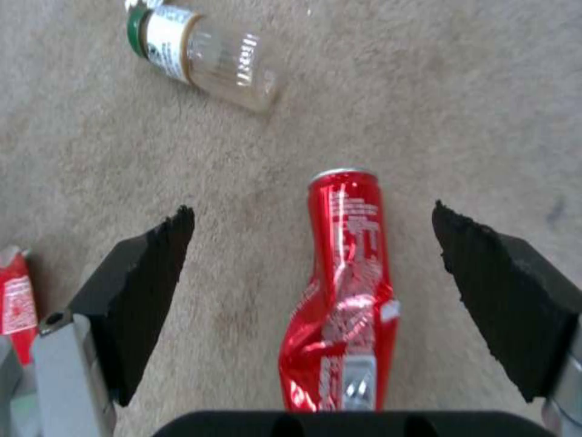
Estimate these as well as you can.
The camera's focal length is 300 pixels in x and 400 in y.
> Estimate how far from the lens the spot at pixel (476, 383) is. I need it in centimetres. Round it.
Around 19 centimetres.
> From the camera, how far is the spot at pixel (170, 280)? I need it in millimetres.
Depth: 107 millimetres.
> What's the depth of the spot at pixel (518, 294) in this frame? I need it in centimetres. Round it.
I'd say 8 centimetres.
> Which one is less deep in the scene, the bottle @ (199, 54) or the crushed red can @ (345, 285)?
The nearer one is the crushed red can.
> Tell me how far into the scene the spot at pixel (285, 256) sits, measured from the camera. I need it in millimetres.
Roughly 240 millimetres from the viewpoint.
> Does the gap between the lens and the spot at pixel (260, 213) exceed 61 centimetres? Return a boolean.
false
